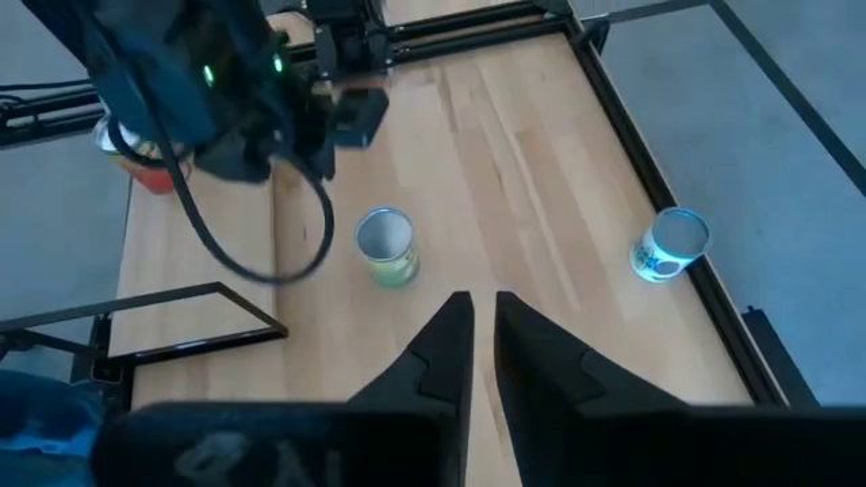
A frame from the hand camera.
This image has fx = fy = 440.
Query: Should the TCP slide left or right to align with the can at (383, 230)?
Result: Left.
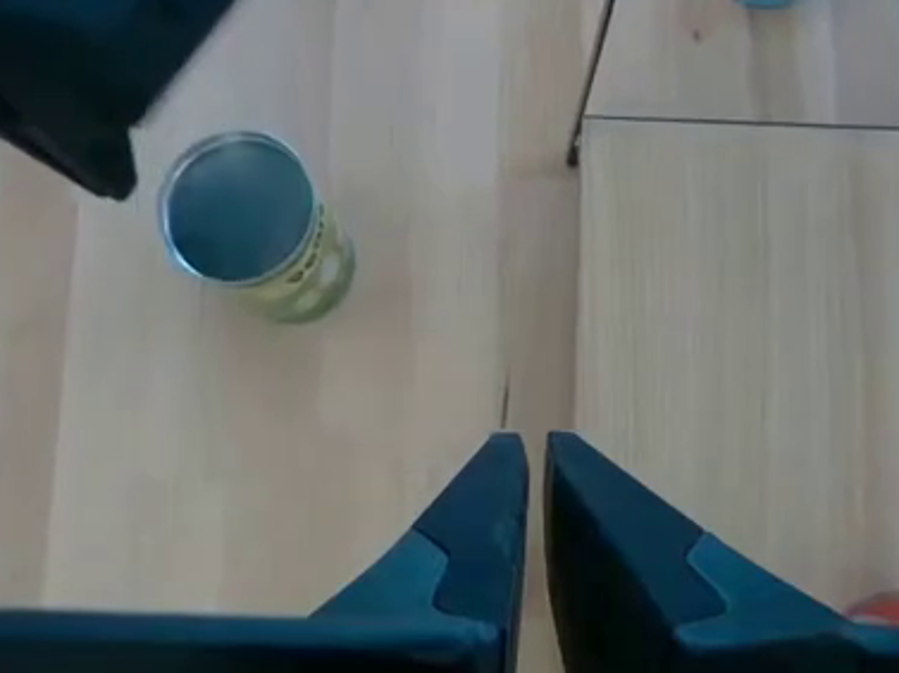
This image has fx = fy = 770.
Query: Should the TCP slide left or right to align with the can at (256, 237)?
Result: Left.
